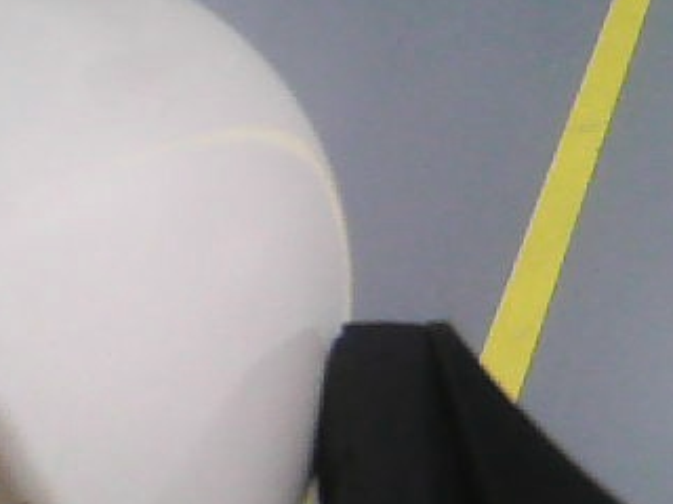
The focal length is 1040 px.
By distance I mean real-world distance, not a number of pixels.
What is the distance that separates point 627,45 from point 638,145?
19.8 cm

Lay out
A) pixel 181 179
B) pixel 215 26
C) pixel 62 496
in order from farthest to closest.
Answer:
pixel 215 26
pixel 181 179
pixel 62 496

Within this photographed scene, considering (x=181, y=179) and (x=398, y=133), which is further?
(x=398, y=133)

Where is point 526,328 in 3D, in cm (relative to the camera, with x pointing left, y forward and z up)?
(-22.5, 127.5, -8.8)

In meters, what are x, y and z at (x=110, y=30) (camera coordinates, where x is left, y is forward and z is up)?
(0.024, 0.109, 0.024)

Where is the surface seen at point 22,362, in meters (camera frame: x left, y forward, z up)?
(0.024, 0.080, -0.008)

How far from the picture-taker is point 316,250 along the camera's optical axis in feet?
0.397

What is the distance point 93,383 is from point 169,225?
0.059ft

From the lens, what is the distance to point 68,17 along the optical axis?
105 millimetres

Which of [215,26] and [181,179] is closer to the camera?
[181,179]

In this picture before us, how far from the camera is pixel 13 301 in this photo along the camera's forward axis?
0.266 feet

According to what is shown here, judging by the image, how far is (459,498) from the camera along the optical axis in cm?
9.6

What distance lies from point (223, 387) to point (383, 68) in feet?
4.799

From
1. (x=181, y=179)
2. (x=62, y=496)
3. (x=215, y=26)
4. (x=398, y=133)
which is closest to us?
(x=62, y=496)

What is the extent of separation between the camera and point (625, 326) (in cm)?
127.4

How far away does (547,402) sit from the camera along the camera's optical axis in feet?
3.995

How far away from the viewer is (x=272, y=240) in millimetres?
112

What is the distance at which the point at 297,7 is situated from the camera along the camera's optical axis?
5.292 ft

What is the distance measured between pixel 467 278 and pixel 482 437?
4.038 ft

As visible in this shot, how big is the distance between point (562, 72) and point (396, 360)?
57.52 inches

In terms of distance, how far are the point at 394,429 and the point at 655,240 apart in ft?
4.256

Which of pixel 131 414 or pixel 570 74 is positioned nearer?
pixel 131 414

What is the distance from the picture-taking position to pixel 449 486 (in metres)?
0.098
